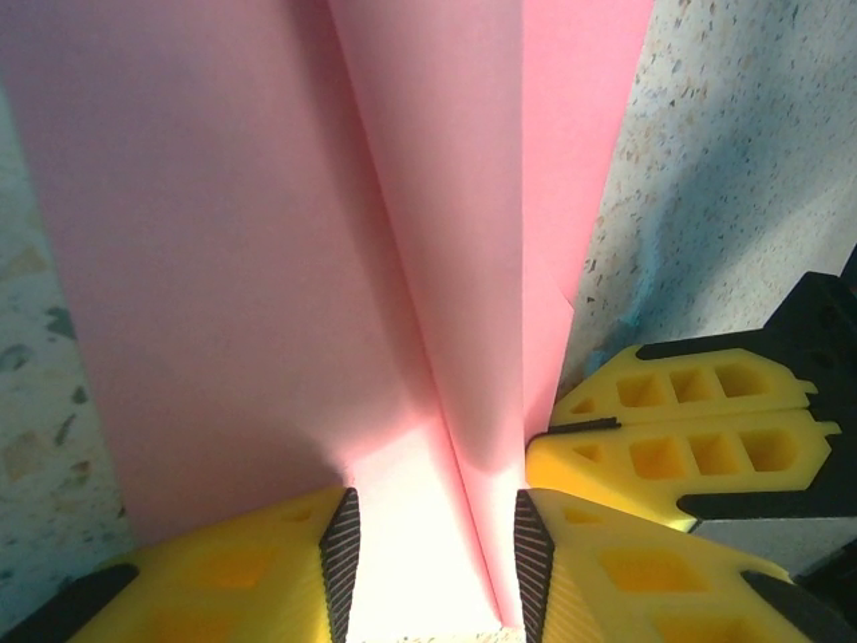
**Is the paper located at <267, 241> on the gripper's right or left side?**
left

